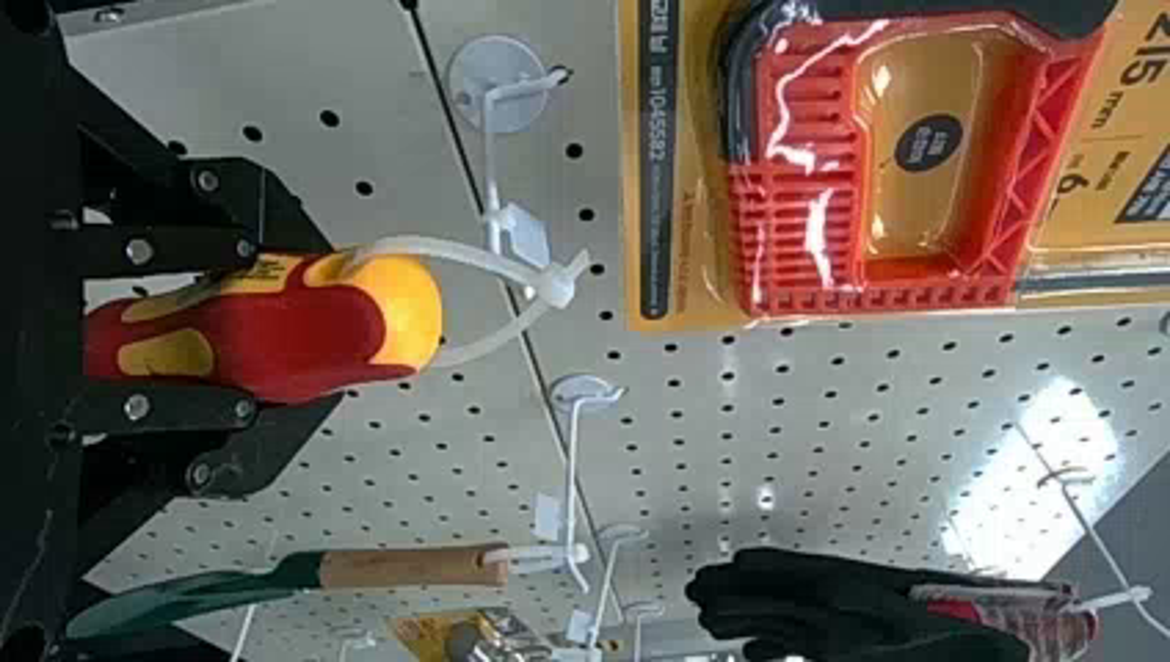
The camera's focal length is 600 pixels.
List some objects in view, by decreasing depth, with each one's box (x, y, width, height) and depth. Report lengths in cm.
white pegboard hook: [626, 601, 39, 61]; 58.1 cm
white pegboard hook: [588, 524, 60, 124]; 46.0 cm
black glove: [687, 549, 351, 113]; 37.2 cm
white pegboard hook: [549, 375, 77, 218]; 32.6 cm
white pegboard hook: [447, 36, 124, 234]; 20.2 cm
yellow packaged tool: [1021, 0, 149, 306]; 16.0 cm
orange packaged tool case: [715, 0, 397, 317]; 14.0 cm

